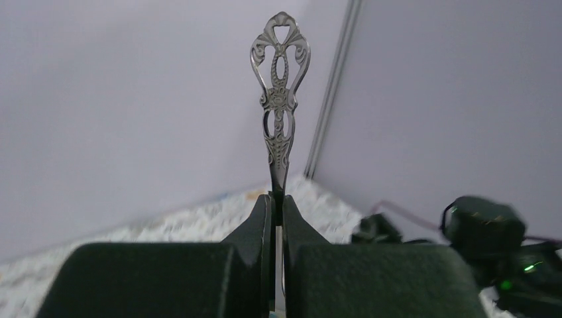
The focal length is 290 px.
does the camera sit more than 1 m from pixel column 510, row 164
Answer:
No.
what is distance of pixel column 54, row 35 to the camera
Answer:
0.428 m.
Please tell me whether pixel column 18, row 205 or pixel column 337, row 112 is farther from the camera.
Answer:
Pixel column 337, row 112.
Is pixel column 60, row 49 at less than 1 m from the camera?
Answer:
Yes.
